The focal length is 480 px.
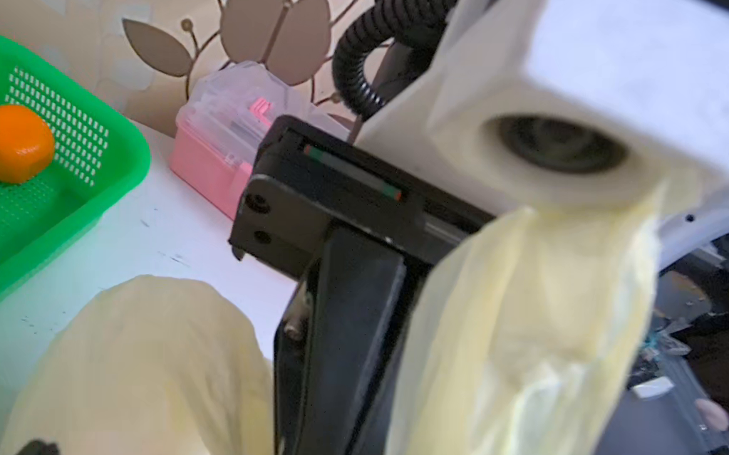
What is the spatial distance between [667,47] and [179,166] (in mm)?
574

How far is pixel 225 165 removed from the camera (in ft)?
1.753

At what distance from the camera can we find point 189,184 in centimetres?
57.9

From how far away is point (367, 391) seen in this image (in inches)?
4.84

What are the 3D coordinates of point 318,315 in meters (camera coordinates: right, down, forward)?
(-0.013, 0.021, 0.128)

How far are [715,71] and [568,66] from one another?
1.8cm

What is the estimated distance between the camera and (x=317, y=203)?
0.443 ft

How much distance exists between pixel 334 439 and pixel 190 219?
18.86 inches

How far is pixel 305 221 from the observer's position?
5.56 inches

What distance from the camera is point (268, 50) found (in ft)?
2.076

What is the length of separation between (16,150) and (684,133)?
51.1 centimetres

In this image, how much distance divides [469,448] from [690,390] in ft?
3.161

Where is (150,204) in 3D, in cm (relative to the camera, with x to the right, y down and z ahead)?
(-25.6, -2.6, 52.5)

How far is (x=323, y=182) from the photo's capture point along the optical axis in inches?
5.45

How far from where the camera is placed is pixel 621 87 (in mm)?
65

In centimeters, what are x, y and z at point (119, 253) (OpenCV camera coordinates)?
(-25.9, 2.7, 46.0)

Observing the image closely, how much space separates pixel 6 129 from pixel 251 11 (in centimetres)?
33.6

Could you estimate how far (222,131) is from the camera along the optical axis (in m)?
0.532
